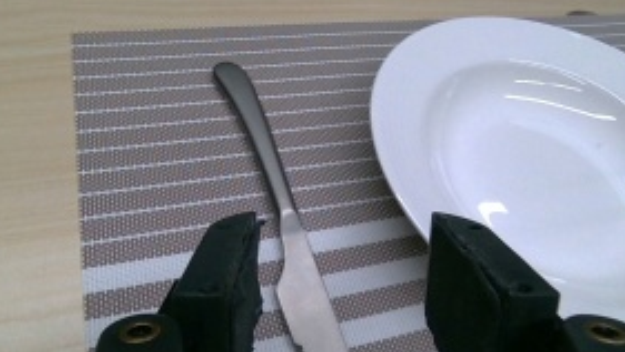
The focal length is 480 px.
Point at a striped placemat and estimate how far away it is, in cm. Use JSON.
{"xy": [167, 170], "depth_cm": 23.1}
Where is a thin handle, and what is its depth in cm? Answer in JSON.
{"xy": [230, 76], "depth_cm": 26.5}
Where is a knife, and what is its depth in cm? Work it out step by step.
Pixel: (310, 317)
Edge pixels: (277, 290), (319, 275)
Size in pixels = sqrt((319 - 277)^2 + (290 - 275)^2) = 45 px
Actual size: about 2.0 cm
Distance from the camera = focal length * actual size / size in pixels = 480 * 2.0 / 45 = 21.3 cm
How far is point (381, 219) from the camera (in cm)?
23.7
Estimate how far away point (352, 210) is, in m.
0.236
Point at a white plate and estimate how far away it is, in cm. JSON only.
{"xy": [541, 139], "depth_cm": 27.8}
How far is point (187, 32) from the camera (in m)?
0.287
